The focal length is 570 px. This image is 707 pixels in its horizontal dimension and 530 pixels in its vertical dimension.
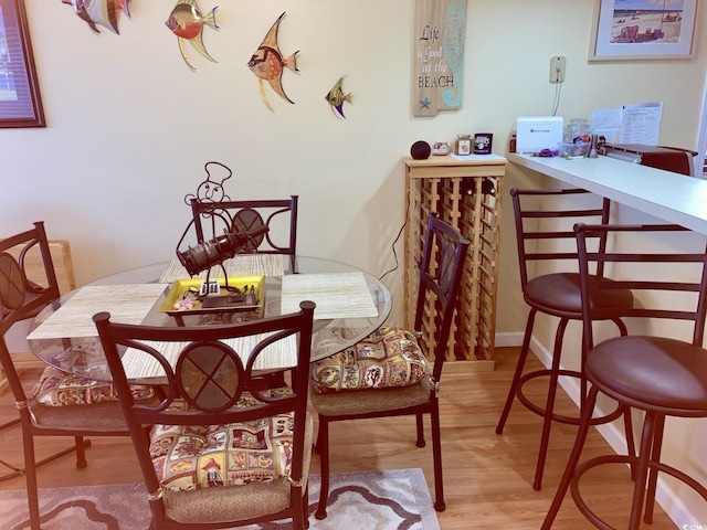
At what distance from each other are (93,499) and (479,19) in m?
2.70

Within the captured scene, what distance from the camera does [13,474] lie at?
2.22 meters

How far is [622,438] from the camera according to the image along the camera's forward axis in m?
2.23

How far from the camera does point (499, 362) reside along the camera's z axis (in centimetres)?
306

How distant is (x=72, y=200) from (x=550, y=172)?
2.33 meters

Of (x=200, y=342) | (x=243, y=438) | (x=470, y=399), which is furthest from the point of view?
(x=470, y=399)

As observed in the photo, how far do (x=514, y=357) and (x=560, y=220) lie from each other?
0.81 meters

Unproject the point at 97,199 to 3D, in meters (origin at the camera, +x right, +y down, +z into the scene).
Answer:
(-1.31, -0.34, 2.90)

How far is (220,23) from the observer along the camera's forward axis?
2.69 m

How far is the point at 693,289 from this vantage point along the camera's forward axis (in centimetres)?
162

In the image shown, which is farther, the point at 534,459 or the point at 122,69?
the point at 122,69

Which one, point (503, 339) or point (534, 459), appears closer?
point (534, 459)

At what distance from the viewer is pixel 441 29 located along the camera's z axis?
2754mm

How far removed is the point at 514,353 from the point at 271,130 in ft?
5.88

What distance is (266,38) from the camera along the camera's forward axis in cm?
272

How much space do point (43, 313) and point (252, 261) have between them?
809 millimetres

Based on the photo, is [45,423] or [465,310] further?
[465,310]

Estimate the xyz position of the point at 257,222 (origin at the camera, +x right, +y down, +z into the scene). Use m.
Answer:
(-0.41, -0.18, 2.46)

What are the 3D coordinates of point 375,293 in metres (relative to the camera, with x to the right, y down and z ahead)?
(0.08, 0.10, 1.99)

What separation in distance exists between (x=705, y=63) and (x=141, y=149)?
2.88 metres

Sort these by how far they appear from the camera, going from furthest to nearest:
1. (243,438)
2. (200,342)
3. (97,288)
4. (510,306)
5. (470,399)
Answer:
(510,306), (470,399), (97,288), (243,438), (200,342)

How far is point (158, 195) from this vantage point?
2914 mm

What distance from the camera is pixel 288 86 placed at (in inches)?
110
